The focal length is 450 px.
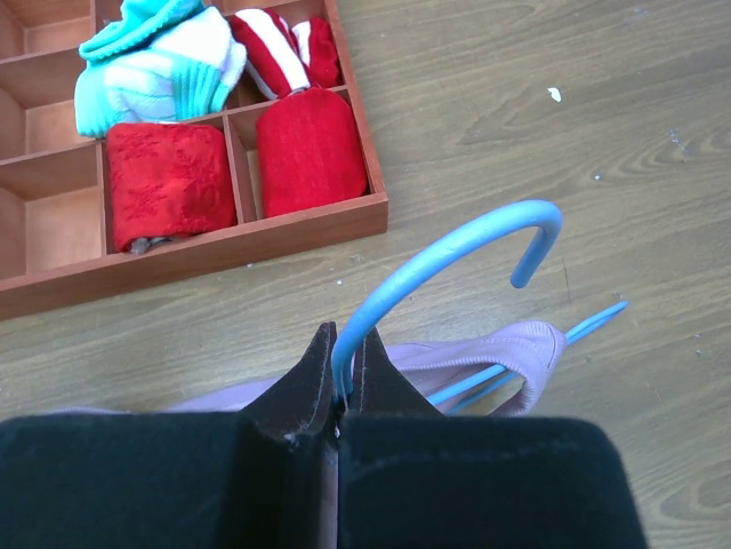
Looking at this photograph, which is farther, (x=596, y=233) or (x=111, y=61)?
(x=596, y=233)

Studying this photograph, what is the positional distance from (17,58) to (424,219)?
31.0cm

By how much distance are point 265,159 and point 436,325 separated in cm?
15.6

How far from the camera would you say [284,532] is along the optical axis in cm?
5.8

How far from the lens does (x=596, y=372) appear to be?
28.6cm

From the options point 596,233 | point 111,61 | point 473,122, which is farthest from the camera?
point 473,122

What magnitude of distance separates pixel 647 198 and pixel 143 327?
0.37 meters

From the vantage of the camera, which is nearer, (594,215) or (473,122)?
(594,215)

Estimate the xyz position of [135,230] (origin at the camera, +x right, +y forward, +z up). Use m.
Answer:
(-0.131, 0.250, 0.026)

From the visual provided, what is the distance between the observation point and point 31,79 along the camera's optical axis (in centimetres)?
33.1

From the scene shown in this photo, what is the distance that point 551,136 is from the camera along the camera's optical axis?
13.28 inches

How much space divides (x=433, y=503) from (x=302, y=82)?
0.30 meters

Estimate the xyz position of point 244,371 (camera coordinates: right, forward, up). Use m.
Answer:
(-0.081, 0.292, -0.061)

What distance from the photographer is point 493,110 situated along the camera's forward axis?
13.60 inches

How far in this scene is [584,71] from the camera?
1.161ft

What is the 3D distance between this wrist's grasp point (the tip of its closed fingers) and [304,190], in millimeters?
155

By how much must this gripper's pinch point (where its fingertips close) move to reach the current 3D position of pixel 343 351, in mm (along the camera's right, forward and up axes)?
(0, -48, 3)

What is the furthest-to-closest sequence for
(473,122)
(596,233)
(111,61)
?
1. (473,122)
2. (596,233)
3. (111,61)

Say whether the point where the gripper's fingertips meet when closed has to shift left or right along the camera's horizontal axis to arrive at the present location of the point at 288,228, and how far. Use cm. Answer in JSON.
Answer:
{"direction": "left", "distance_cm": 4.3}

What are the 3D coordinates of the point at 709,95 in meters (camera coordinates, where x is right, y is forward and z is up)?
(0.265, 0.344, 0.141)

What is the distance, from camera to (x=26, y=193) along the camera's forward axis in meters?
0.32

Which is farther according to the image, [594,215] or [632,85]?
[632,85]

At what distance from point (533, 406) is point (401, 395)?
0.22 m

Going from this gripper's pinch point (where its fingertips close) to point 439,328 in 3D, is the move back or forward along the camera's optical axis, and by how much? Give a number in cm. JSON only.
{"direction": "forward", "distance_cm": 14.8}

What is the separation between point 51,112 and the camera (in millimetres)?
352

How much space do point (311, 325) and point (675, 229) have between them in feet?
0.86

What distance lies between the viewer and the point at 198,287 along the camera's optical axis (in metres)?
0.31
